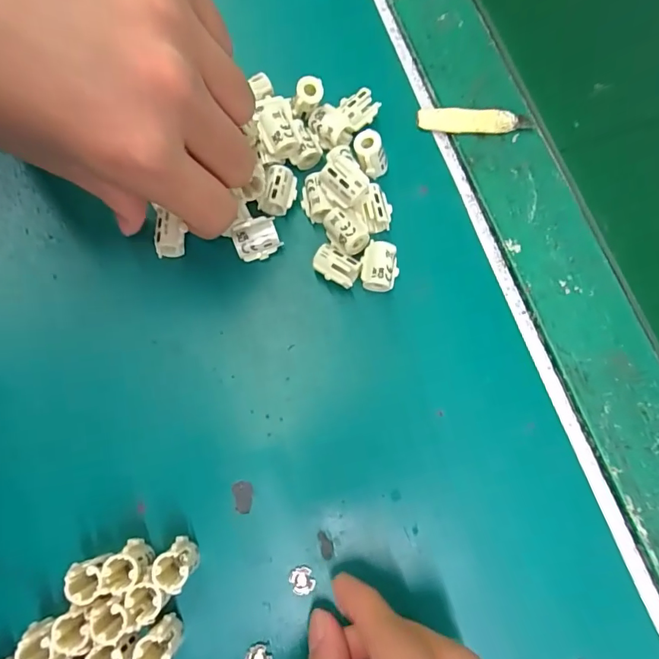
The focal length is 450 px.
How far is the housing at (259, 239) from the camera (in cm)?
22.8
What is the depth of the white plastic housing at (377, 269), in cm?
22.5
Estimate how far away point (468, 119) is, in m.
0.245
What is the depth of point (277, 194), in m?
0.227
